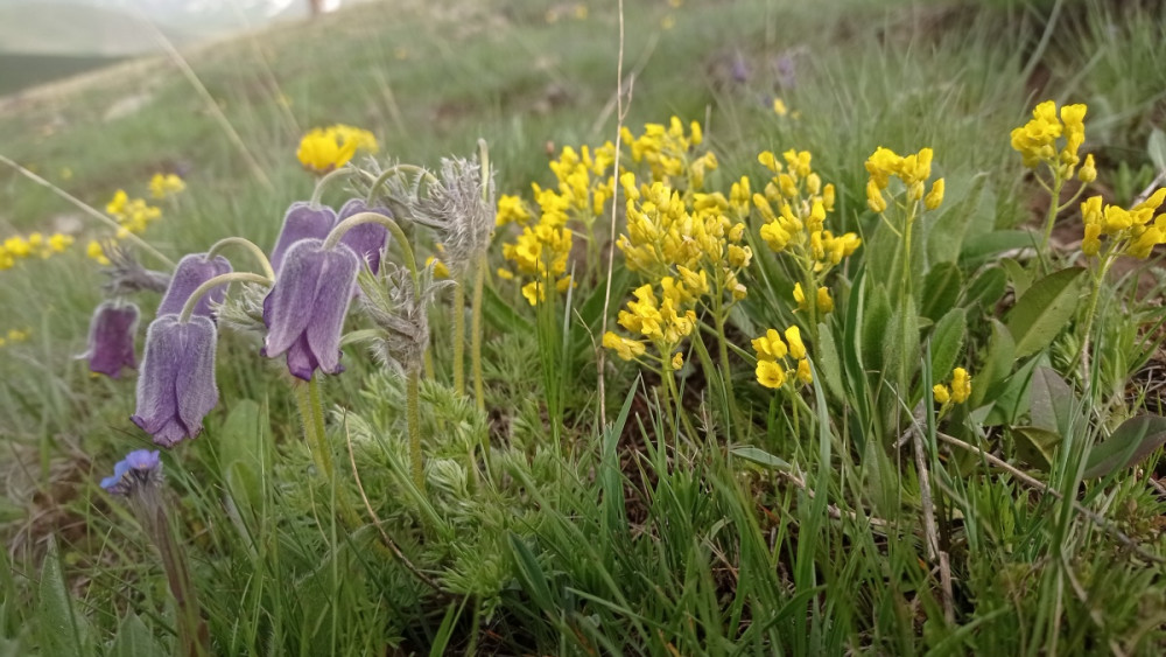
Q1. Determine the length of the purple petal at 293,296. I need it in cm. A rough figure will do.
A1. 3 centimetres

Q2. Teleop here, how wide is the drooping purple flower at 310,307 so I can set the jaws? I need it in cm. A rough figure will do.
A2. 2 centimetres

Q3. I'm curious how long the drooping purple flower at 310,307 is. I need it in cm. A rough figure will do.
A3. 3 centimetres

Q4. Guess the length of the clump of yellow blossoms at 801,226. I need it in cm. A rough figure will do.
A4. 4 centimetres

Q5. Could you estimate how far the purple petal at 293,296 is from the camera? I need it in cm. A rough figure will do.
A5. 20 centimetres

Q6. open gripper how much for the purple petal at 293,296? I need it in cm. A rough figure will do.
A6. 1 centimetre

